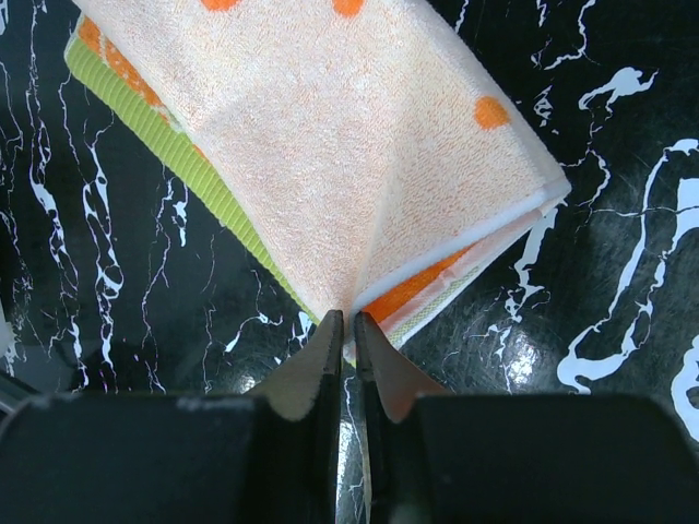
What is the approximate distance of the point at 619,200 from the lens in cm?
15.6

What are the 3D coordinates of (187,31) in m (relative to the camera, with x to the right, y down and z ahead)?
(-0.071, -0.101, 0.181)

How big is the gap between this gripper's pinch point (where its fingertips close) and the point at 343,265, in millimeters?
27

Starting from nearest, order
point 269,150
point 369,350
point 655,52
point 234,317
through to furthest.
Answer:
1. point 369,350
2. point 655,52
3. point 269,150
4. point 234,317

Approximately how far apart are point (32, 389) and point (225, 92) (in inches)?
13.40

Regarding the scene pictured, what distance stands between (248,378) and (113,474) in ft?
0.771

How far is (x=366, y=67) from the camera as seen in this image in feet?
0.522

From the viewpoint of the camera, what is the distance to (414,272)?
0.158 m

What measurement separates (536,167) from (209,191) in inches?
6.32

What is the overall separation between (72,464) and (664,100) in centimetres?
18.4

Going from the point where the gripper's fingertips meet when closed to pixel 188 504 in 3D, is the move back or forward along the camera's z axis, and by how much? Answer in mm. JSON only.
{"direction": "back", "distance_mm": 115}

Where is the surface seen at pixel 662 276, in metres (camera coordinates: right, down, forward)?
(0.114, 0.004, 0.156)

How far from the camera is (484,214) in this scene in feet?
0.479

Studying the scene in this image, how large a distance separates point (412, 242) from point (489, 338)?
0.066 metres

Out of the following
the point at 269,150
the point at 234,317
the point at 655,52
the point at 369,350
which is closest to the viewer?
the point at 369,350

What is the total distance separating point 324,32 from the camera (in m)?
0.163

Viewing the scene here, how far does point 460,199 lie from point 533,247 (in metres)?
0.046

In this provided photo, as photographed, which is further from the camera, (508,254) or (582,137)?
(508,254)

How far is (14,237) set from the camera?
321 millimetres

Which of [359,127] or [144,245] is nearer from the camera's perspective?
[359,127]

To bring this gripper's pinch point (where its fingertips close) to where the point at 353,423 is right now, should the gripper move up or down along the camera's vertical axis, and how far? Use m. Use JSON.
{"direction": "down", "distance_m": 0.065}

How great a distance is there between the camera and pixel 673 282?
155 mm

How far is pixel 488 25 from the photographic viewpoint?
160 millimetres

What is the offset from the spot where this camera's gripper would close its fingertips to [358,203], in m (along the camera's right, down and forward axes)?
(0.004, -0.043, 0.015)

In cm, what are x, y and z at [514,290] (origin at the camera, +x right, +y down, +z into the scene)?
(6.8, 1.0, 18.0)

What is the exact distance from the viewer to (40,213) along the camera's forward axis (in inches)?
11.83

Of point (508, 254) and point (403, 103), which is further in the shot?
point (508, 254)
